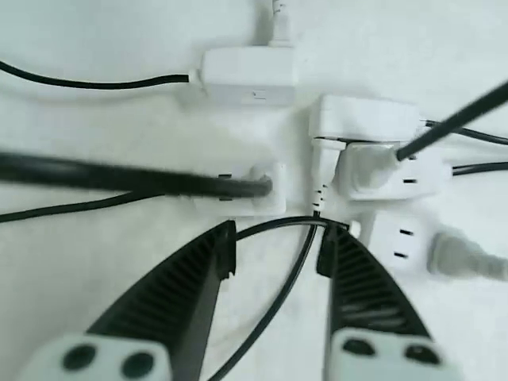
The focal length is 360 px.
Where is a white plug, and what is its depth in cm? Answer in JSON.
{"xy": [240, 75], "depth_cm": 18.0}
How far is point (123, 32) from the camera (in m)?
0.215
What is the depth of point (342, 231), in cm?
12.8
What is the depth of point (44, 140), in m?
0.212
